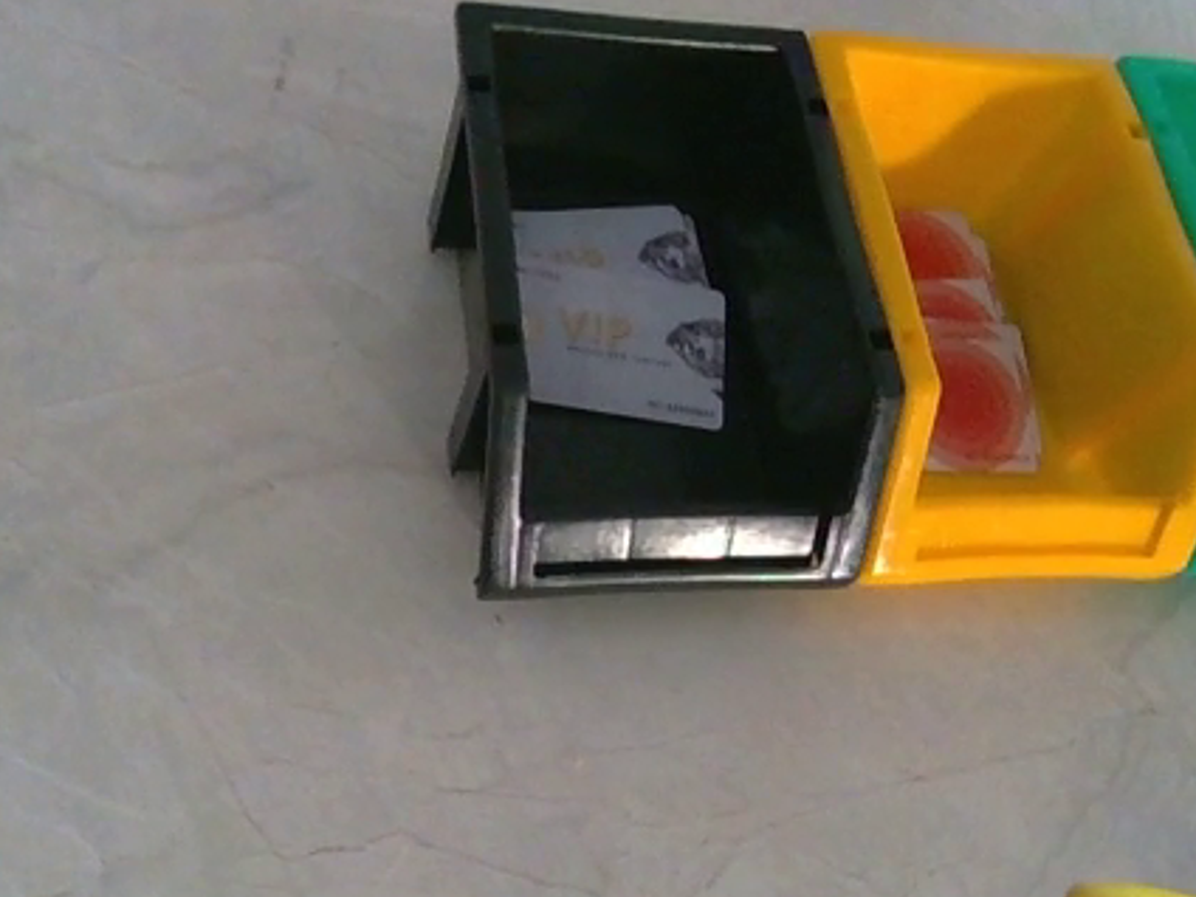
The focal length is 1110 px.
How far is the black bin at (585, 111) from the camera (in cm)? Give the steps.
Actual size: about 18.4 cm
Edges: (656, 19), (676, 586)
Size in pixels = sqrt((676 - 656)^2 + (586 - 19)^2) = 567 px
Distance = focal length * actual size / size in pixels = 1110 * 18.4 / 567 = 36.0 cm
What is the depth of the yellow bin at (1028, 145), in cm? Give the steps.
Actual size: about 18.3 cm
Edges: (1017, 55), (1070, 574)
Size in pixels = sqrt((1070 - 1017)^2 + (574 - 55)^2) = 522 px
Distance = focal length * actual size / size in pixels = 1110 * 18.3 / 522 = 38.9 cm
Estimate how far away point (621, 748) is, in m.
0.341
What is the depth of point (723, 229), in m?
0.408
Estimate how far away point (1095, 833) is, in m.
0.358
